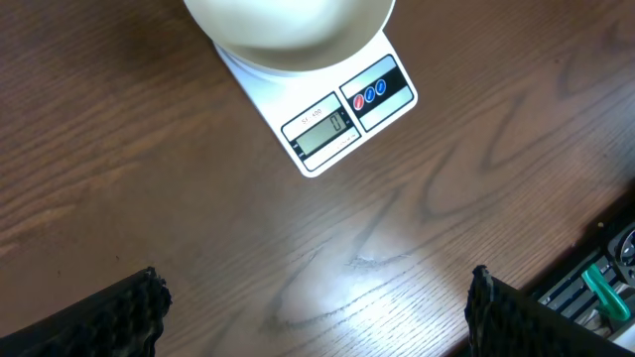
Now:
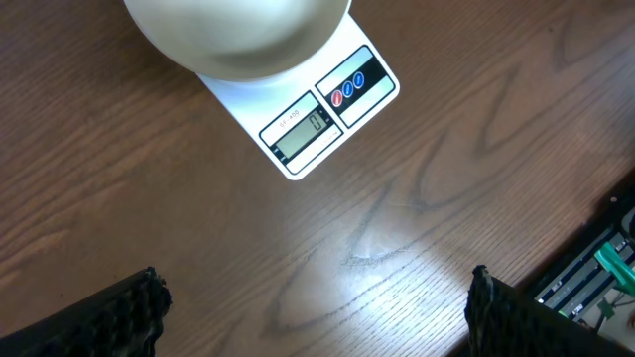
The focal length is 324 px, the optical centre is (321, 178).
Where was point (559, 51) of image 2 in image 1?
[563, 81]
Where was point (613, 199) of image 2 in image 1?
[600, 224]
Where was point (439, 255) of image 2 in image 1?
[438, 263]
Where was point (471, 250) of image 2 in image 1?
[469, 261]
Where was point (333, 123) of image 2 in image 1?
[353, 125]
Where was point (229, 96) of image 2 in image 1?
[255, 88]
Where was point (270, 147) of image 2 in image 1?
[290, 142]
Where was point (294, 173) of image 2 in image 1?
[310, 169]
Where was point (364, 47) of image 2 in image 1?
[389, 56]
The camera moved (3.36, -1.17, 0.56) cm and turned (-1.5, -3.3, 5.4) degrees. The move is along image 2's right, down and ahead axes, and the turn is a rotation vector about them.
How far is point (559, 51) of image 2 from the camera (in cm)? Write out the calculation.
In image 1: (563, 81)
Lens distortion: small
Corrected for the turn = (563, 81) rotated by (1.5, 3.3, -5.4) degrees = (584, 42)
Shift in x = 584 - 559 = 25 px
Pixels from centre = 584 - 321 = 263 px
Depth = (focal length * move right - pixels from centre * move ahead) / shift = (324 * 3.36 - 263 * 0.56) / 25 = (1088.64 - 147.28) / 25 = 941.36 / 25 = 37.7 cm
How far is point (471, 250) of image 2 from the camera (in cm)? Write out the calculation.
In image 1: (469, 261)
Lens distortion: small
Corrected for the turn = (469, 261) rotated by (1.5, 3.3, -5.4) degrees = (498, 239)
Shift in x = 498 - 471 = 27 px
Pixels from centre = 498 - 321 = 177 px
Depth = (focal length * move right - pixels from centre * move ahead) / shift = (324 * 3.36 - 177 * 0.56) / 27 = (1088.64 - 99.12) / 27 = 989.52 / 27 = 36.6 cm
